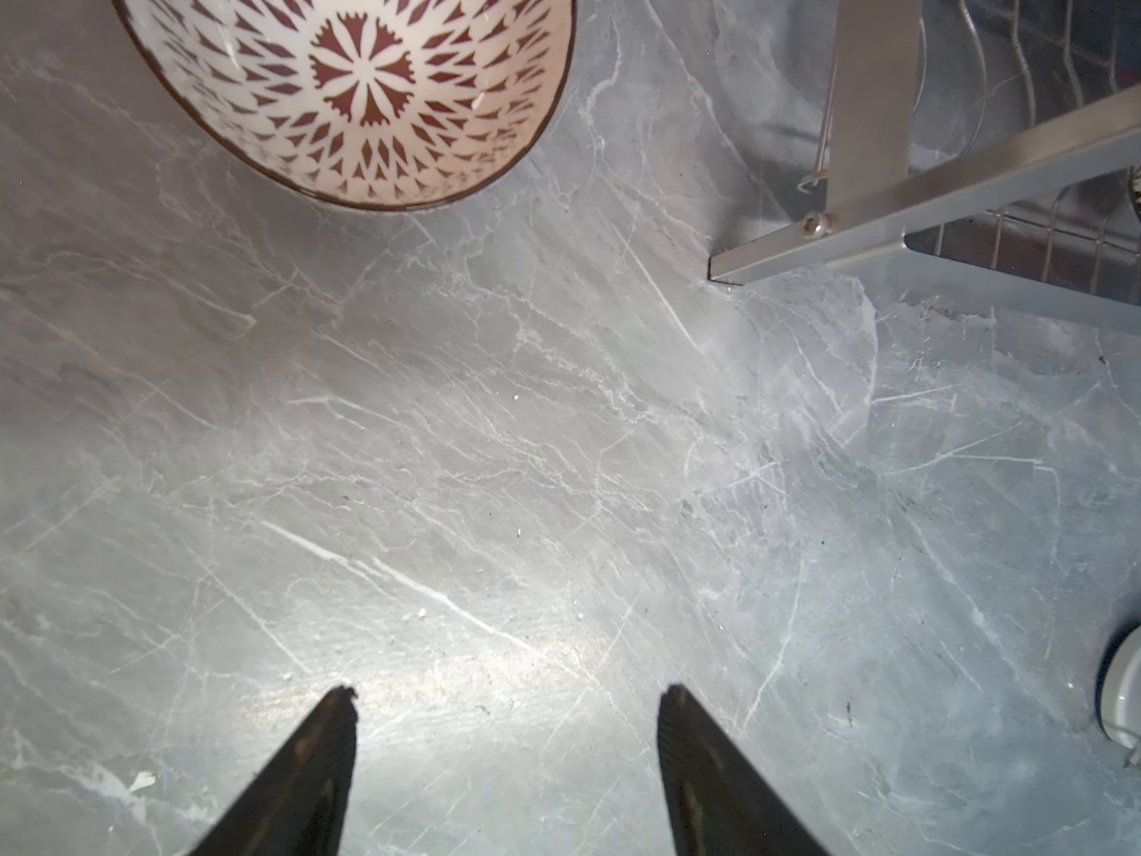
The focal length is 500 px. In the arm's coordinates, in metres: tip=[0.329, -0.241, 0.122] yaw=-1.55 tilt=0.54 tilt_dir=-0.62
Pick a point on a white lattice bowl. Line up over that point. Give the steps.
White lattice bowl: at (381, 102)
Spot straight below the gripper: (422, 559)
Gap right in the image ≈ -0.014 m
Gap up in the image ≈ 0.152 m
Image right, in the arm's axes = (cos(yaw), sin(yaw)) = (cos(-1.55), sin(-1.55)) = (0.021, -1.000)
Image up, in the arm's axes = (-sin(yaw), cos(yaw)) = (1.000, 0.021)
Move = gap right * image right + gap up * image up = -0.014 * (0.021, -1.000) + 0.152 * (1.000, 0.021) = (0.152, 0.017) m
New position = tip + move = (0.329, -0.241) + (0.152, 0.017) = (0.481, -0.224) m
Length of the move = sqrt(0.152^2 + 0.017^2) = 0.153 m
Lined up to begin with (within 0.02 m)? 0.153 >= 0.02, so no
